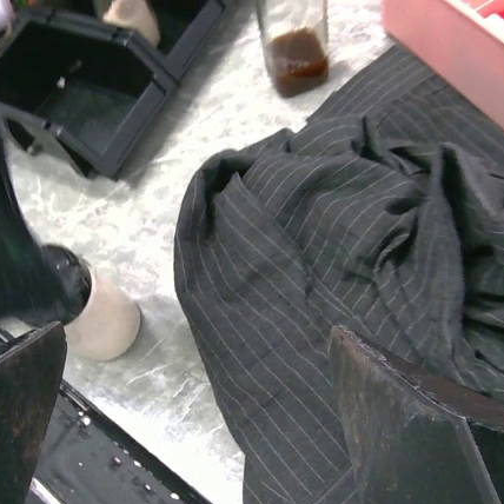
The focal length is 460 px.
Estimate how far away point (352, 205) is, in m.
0.327
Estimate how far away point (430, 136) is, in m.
0.390
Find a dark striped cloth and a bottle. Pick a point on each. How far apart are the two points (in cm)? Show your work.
Dark striped cloth: pixel (398, 223), depth ≈ 31.1 cm
Bottle: pixel (293, 34), depth ≈ 40.1 cm
Difference across the image ≈ 18.4 cm
Depth difference = 40.1 - 31.1 = 9.0 cm
Straight-line distance = √(difference across the image² + depth difference²) = √(18.4² + 9.0²) = 20.5 cm
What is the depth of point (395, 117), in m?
0.403
